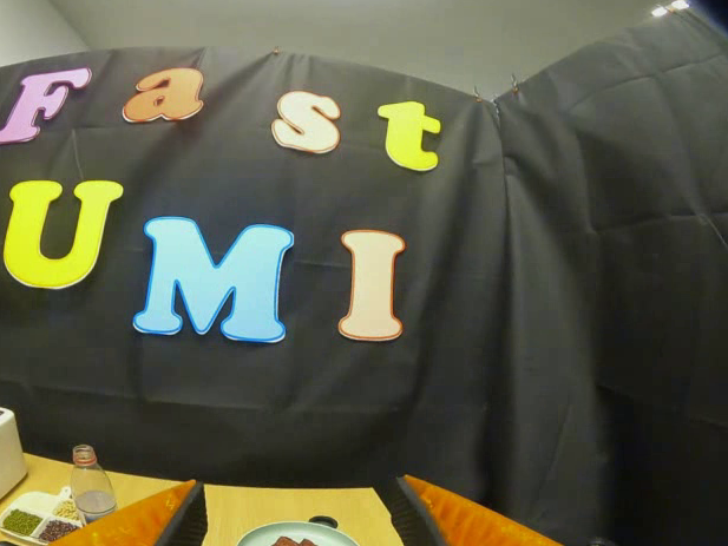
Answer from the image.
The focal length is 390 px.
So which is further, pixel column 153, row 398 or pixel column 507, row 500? Pixel column 153, row 398 is the farther one.
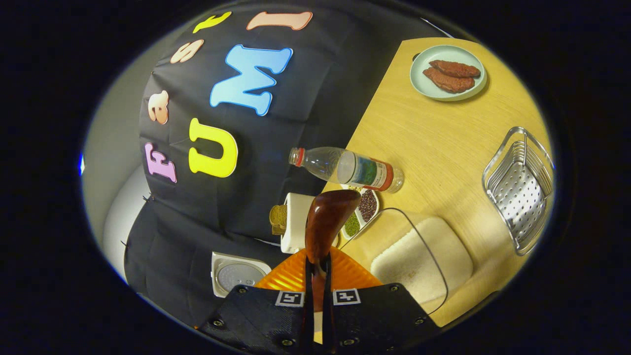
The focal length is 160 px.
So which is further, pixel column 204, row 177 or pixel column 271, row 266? Pixel column 271, row 266 is the farther one.
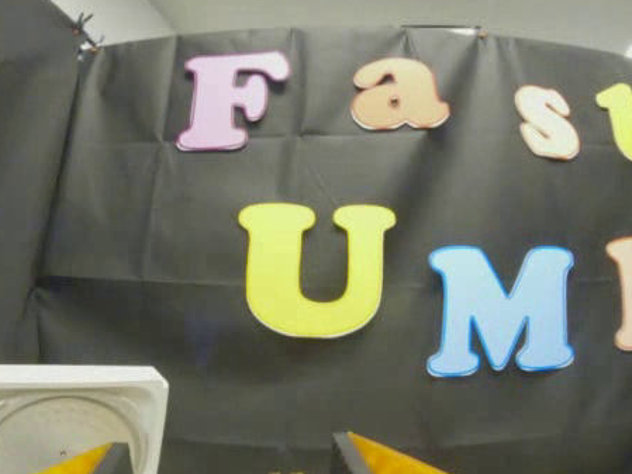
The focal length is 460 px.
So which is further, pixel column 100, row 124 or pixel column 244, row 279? Pixel column 100, row 124 is the farther one.
